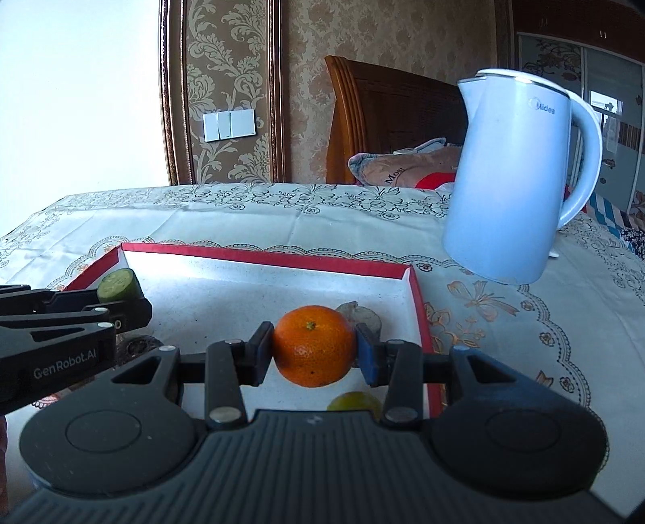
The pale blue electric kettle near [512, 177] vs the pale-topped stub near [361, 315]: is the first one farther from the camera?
yes
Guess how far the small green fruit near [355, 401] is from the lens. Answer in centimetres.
14.7 centimetres
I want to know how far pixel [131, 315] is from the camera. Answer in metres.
0.157 metres
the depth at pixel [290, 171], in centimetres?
114.0 centimetres
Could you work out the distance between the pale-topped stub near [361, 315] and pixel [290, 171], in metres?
1.011 metres
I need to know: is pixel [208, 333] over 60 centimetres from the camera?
no
